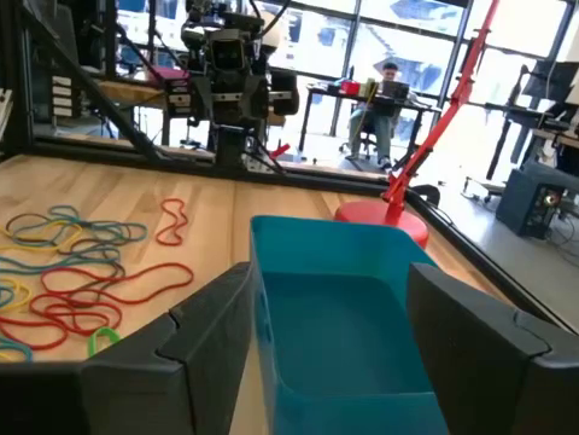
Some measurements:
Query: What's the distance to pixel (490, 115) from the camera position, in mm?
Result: 4116 mm.
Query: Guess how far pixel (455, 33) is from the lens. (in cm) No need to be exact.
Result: 414 cm.
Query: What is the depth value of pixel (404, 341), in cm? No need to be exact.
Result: 38 cm.
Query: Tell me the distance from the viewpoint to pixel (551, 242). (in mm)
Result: 3384 mm.
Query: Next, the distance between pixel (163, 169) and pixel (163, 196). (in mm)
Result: 128 mm.
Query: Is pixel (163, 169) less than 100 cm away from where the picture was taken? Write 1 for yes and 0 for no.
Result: 1
